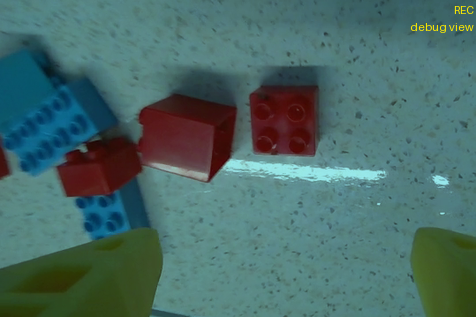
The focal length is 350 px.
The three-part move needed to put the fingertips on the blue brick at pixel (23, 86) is 14.9 centimetres left, 0.1 centimetres up and 11.4 centimetres forward.
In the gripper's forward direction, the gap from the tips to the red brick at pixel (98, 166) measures 8.6 centimetres.
